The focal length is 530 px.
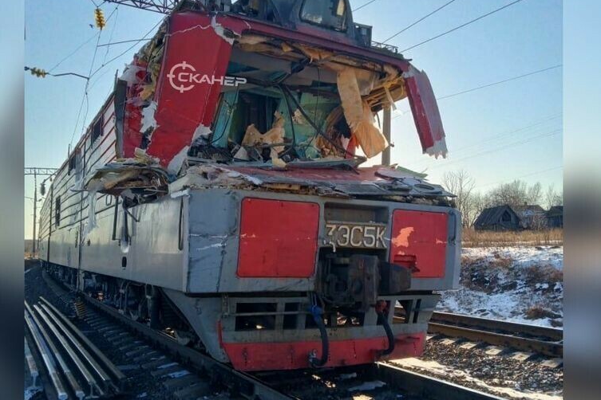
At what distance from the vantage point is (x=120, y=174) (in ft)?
15.3

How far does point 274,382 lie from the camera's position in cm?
490

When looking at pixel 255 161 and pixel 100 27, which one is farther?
pixel 100 27

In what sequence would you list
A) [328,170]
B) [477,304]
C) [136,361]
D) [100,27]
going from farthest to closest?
[477,304] → [100,27] → [136,361] → [328,170]

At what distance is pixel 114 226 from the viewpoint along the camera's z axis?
662 centimetres

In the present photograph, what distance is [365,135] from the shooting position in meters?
5.73

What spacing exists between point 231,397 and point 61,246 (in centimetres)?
1001

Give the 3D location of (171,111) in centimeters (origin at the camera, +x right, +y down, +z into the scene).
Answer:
(-111, -76, 448)

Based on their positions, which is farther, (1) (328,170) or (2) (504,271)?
(2) (504,271)

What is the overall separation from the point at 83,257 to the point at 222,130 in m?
5.10

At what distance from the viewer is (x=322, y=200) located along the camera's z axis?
425 centimetres

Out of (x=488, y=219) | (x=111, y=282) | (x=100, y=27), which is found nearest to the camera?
(x=111, y=282)

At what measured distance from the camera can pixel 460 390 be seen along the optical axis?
4.19 m

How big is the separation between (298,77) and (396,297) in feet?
8.25

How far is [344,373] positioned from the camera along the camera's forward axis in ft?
17.5

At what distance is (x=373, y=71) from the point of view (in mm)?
5586

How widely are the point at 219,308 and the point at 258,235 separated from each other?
27.4 inches

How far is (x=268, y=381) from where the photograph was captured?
4.90 meters

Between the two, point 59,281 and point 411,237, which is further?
point 59,281

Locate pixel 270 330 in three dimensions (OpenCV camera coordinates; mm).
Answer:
(-249, 1069, 4325)

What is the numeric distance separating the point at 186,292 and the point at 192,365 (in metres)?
2.07

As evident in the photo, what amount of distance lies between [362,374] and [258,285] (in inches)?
72.6

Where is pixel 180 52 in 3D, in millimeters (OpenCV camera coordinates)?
(-1030, -1274, 4497)
